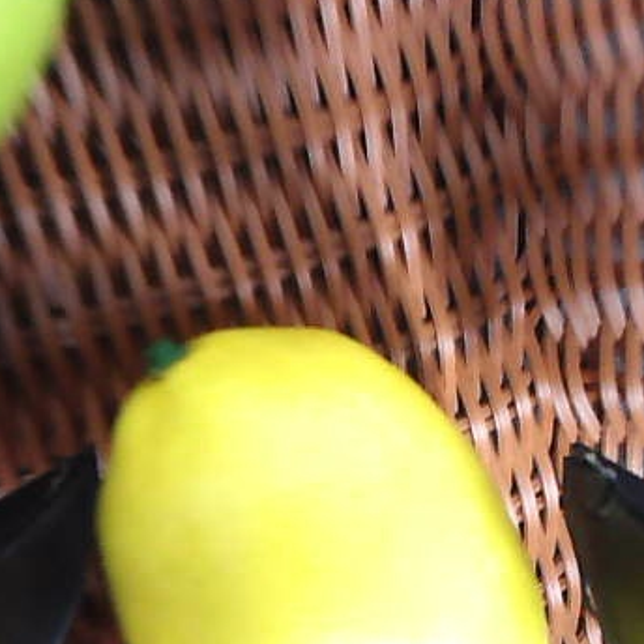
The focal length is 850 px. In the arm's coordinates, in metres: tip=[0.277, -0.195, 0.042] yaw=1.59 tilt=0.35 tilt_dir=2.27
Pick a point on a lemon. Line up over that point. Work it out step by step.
Lemon: at (321, 568)
Spot straight below the gripper: (333, 476)
Gap right in the image ~ -0.009 m
Gap up in the image ~ -0.002 m
Image right, in the arm's axes = (cos(yaw), sin(yaw)) = (cos(1.59), sin(1.59)) = (-0.019, 1.000)
Image up, in the arm's axes = (-sin(yaw), cos(yaw)) = (-1.000, -0.019)
Move = gap right * image right + gap up * image up = -0.009 * (-0.019, 1.000) + (-0.002) * (-1.000, -0.019) = (0.002, -0.009) m
New position = tip + move = (0.277, -0.195) + (0.002, -0.009) = (0.279, -0.204) m
Length of the move = sqrt(0.002**2 + (-0.009)**2) = 0.009 m
Lined up before the move (within 0.02 m)? 0.009 < 0.02, so yes
